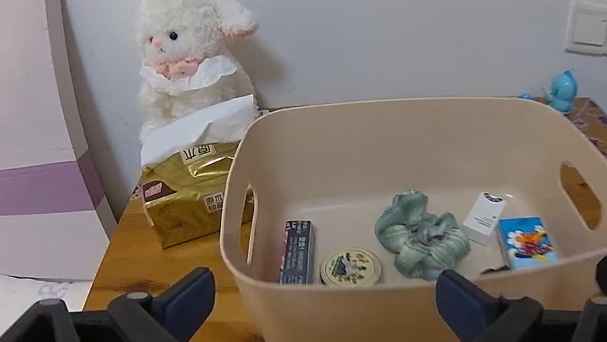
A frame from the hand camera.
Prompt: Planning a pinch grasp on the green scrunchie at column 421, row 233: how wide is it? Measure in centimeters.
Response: roughly 8.6 centimeters

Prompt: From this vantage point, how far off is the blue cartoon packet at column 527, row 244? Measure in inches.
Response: I'd say 13.7 inches.

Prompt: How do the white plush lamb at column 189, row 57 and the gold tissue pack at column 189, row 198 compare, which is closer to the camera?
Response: The gold tissue pack sits closer.

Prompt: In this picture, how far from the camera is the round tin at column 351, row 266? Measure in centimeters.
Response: It's about 34.5 centimeters away.

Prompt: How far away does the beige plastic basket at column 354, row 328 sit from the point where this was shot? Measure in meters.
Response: Looks like 0.244 meters.

